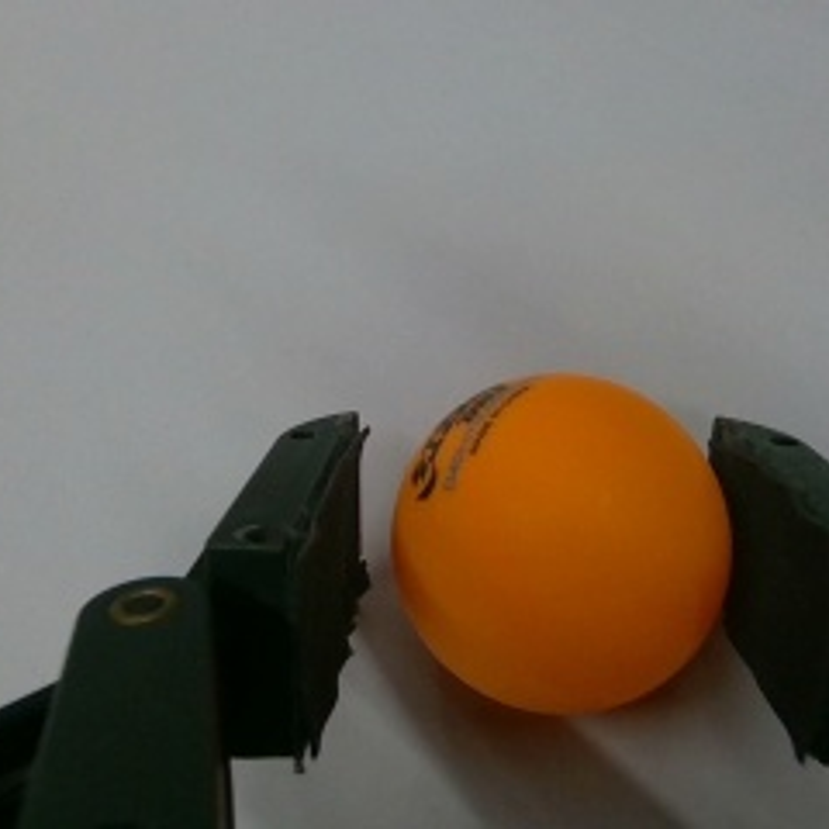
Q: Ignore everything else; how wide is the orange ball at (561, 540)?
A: Roughly 3.3 cm
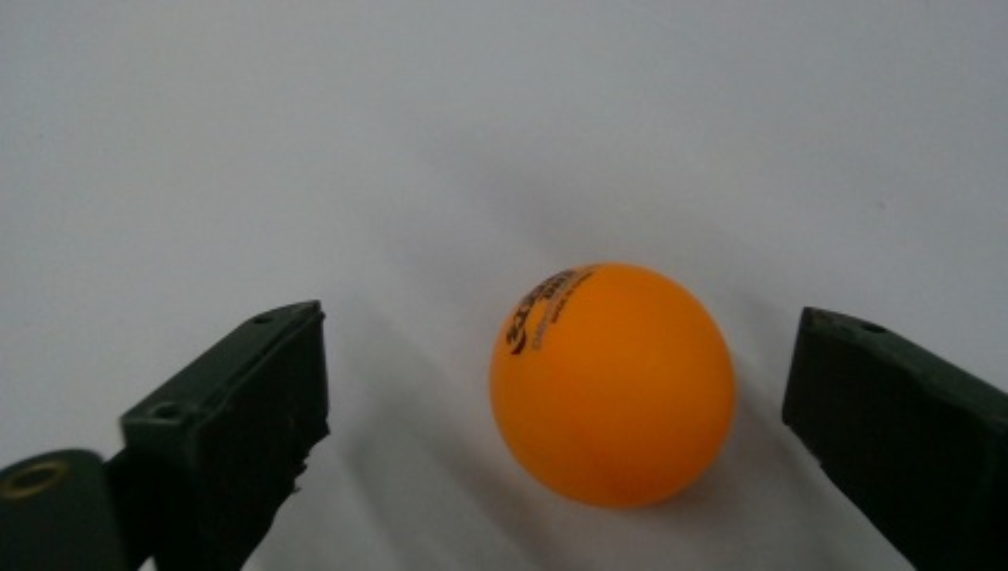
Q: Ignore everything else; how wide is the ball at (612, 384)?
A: Roughly 3.8 cm
